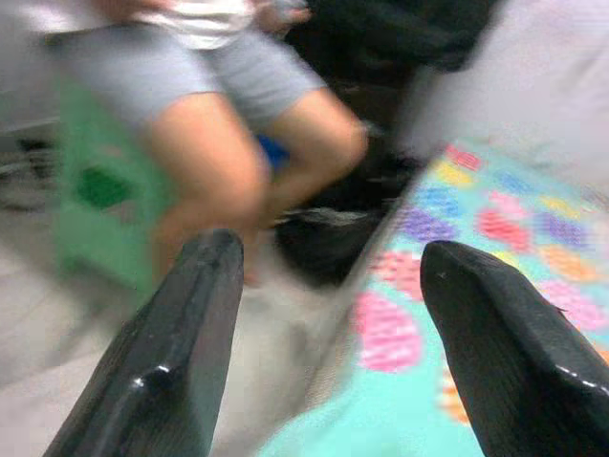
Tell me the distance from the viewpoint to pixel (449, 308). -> ~3.5 in
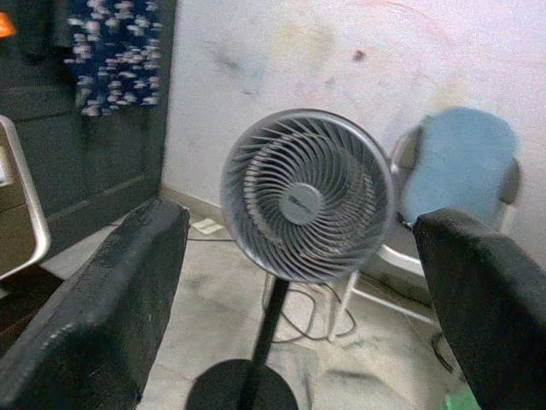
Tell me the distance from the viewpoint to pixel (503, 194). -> ~44.3 in
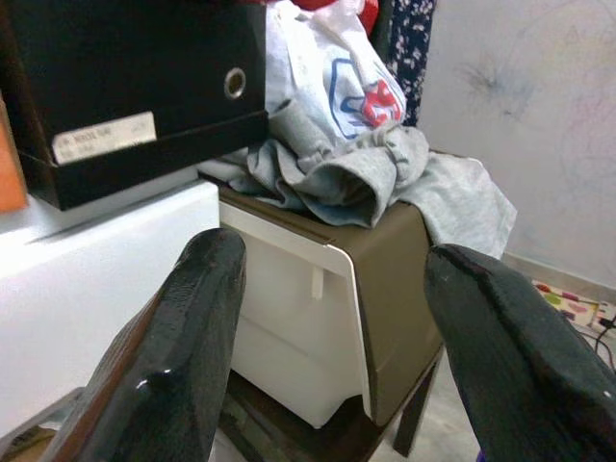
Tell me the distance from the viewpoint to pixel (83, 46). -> ~9.1 in
